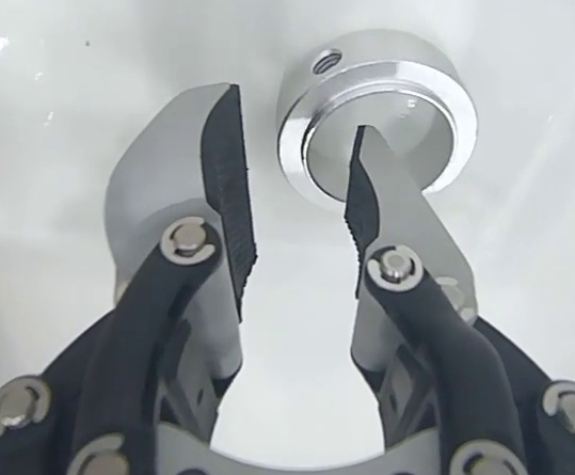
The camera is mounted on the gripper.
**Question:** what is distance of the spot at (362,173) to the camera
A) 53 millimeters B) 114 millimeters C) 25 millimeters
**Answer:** B)

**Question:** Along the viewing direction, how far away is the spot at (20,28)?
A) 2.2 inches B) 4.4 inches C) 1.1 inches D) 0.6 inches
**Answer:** B)

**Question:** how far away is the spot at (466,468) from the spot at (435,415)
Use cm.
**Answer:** 0.9 centimeters

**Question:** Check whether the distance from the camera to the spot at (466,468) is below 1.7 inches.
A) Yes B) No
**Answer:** B)

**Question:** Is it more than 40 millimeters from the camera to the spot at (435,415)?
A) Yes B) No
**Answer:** A)

